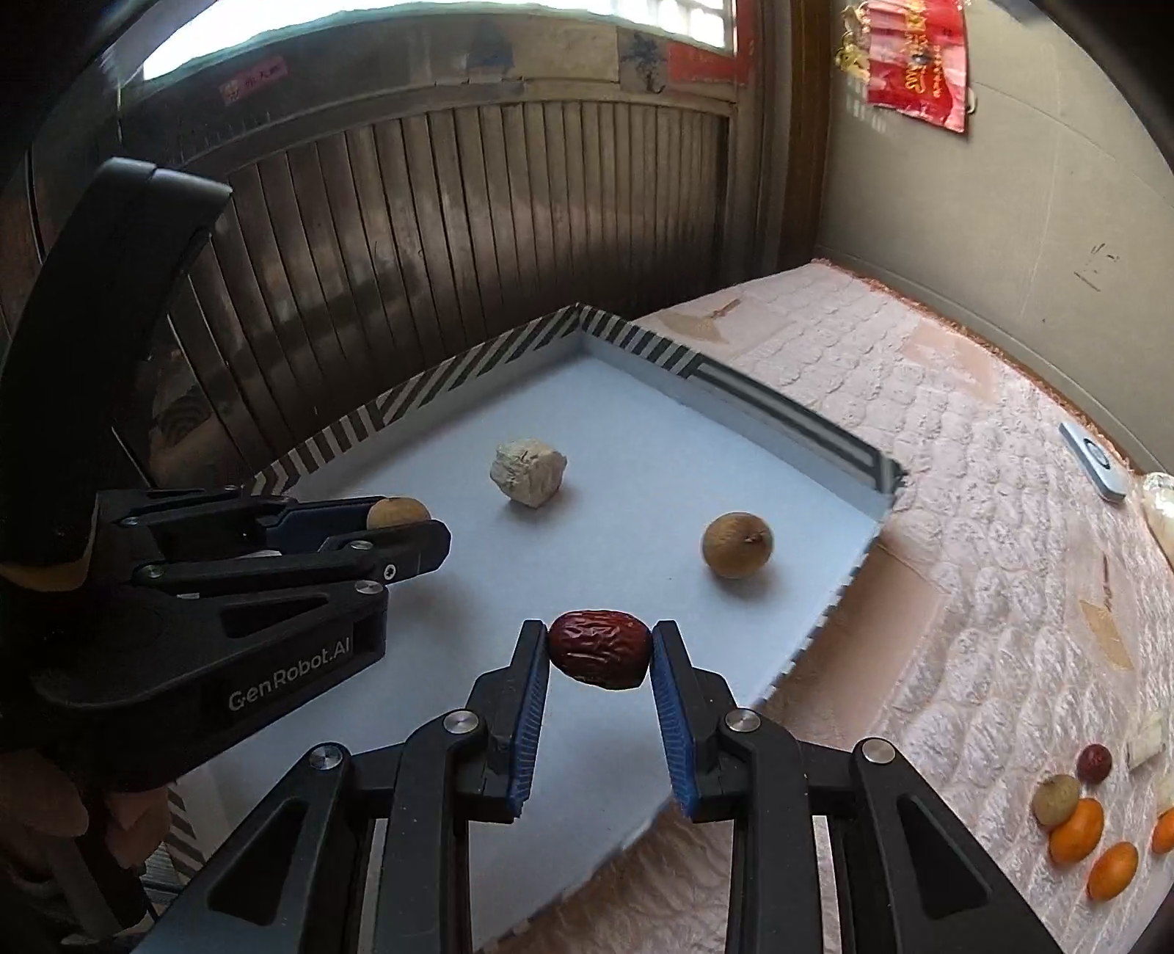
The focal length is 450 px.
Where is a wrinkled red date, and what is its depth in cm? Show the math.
Pixel: (600, 650)
Opposite edges: (595, 686), (603, 609)
Apparent span = √((603 - 595)² + (686 - 609)²) = 77 px
Physical span ≈ 2.0 cm
Depth = focal length × physical span / apparent span = 450 × 2.0 / 77 = 11.7 cm
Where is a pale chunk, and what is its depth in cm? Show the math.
Pixel: (527, 472)
Opposite edges: (494, 460), (561, 482)
Apparent span = √((561 - 494)² + (482 - 460)²) = 71 px
Physical span ≈ 3.2 cm
Depth = focal length × physical span / apparent span = 450 × 3.2 / 71 = 20.3 cm
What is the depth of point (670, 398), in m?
0.255
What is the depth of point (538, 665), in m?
0.101
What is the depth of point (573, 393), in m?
0.262
